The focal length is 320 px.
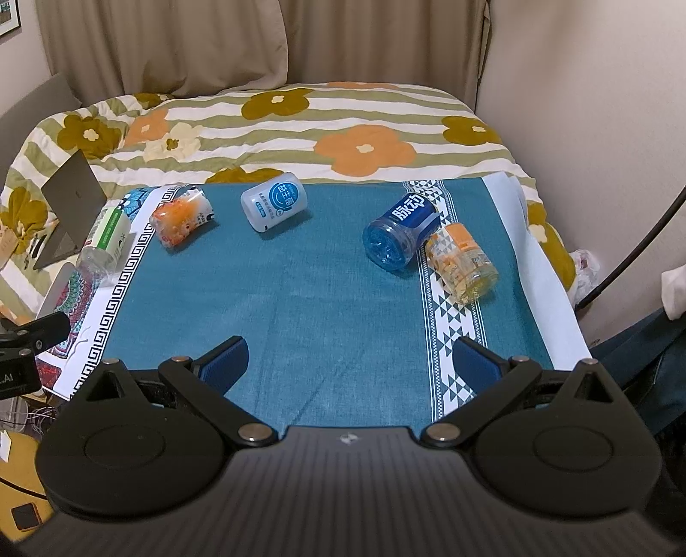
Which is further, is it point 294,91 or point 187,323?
point 294,91

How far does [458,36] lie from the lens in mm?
1167

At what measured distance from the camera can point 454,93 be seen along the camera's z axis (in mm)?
1366

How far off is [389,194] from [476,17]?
123.0cm

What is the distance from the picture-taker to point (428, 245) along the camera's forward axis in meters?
0.371

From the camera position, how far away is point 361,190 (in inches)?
19.44

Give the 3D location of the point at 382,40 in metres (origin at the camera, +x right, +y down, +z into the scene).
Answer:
(0.164, -1.029, 1.217)

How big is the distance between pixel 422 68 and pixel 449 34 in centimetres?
23.3

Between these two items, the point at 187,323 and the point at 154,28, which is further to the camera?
the point at 154,28

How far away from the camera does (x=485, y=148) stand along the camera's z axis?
2.879ft

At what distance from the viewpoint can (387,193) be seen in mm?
490

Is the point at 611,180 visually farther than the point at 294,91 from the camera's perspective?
No

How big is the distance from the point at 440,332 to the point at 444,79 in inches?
57.80

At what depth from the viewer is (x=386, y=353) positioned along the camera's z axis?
1.064 ft

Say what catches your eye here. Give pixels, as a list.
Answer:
- clear orange-print cup [463,264]

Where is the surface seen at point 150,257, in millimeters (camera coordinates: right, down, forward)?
(-287, -8, 406)

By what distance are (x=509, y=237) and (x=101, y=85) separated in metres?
1.922

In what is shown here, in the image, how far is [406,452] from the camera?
0.051 m
